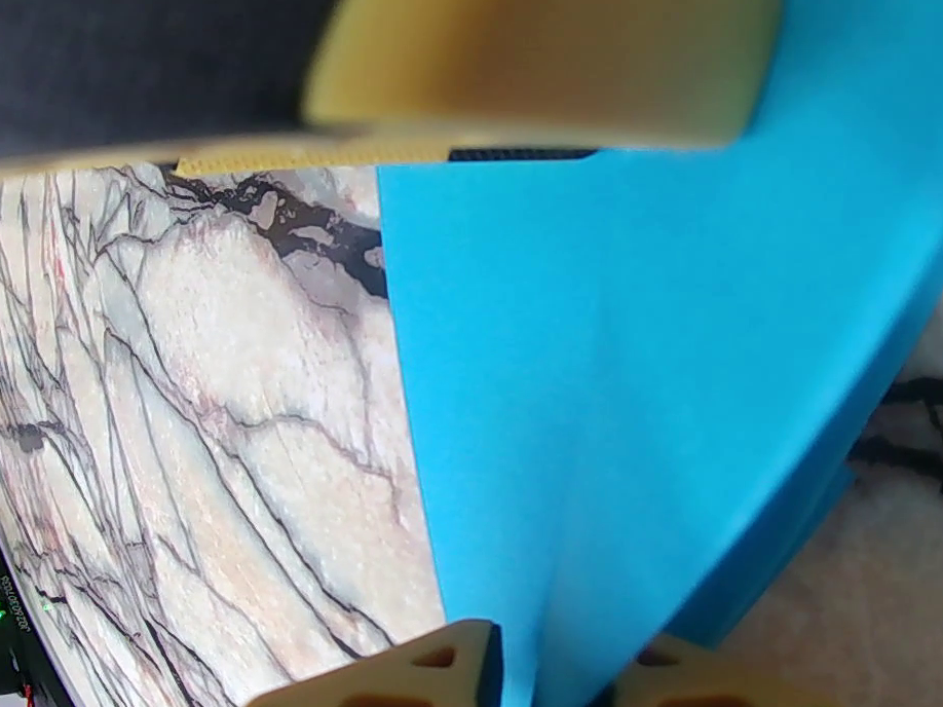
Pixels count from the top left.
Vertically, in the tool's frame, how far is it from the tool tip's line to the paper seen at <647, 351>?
It's 3.7cm up.
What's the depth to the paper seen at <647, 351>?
That's 9.0cm.
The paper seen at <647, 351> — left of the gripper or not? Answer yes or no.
no
